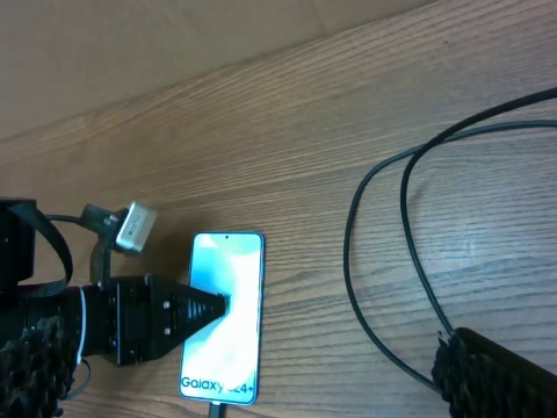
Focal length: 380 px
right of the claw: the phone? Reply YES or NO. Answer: NO
